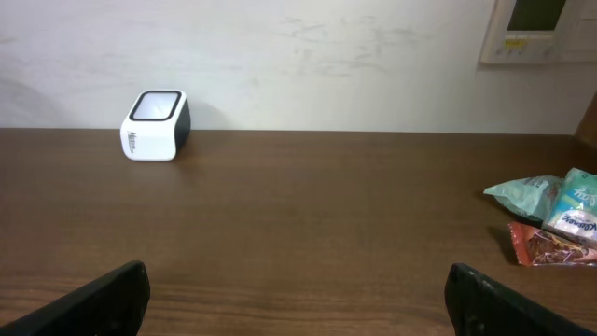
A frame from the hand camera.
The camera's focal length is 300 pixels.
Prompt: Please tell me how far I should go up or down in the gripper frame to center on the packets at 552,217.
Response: Down 122 millimeters.

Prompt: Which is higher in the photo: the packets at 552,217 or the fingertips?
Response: The packets at 552,217.

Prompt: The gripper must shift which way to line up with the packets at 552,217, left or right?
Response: Right.

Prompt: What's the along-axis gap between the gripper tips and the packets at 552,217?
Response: 217 millimeters.

